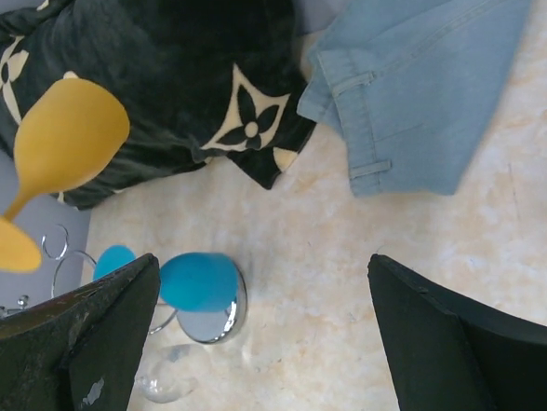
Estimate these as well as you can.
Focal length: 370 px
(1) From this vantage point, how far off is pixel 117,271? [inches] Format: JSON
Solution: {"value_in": 4.7}
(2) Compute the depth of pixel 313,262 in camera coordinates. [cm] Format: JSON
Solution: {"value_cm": 52.3}
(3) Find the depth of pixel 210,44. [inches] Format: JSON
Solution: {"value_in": 17.5}
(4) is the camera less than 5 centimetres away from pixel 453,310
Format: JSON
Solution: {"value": false}
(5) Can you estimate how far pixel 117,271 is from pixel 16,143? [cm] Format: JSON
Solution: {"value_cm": 25.5}
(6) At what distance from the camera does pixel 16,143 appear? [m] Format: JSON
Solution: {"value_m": 0.302}
